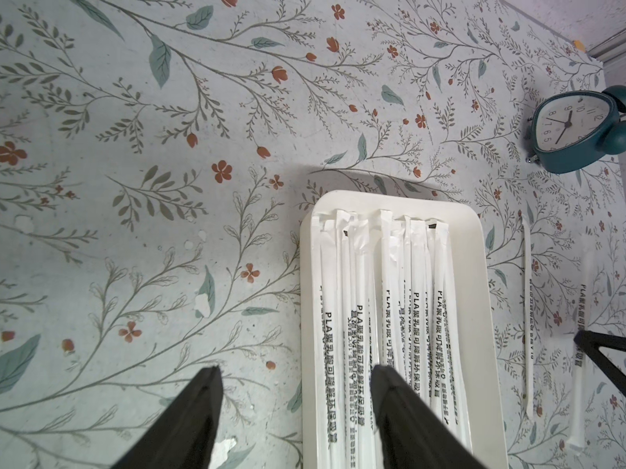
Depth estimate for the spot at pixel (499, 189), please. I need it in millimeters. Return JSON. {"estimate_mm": 346}
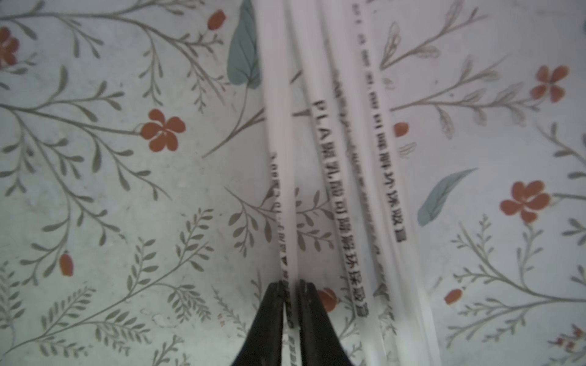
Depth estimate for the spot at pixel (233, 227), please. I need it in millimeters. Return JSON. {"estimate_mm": 95}
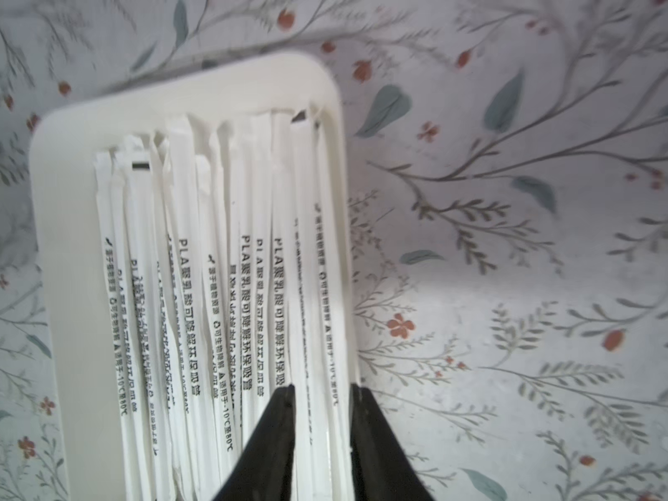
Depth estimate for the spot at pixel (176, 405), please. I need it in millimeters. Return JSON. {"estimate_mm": 195}
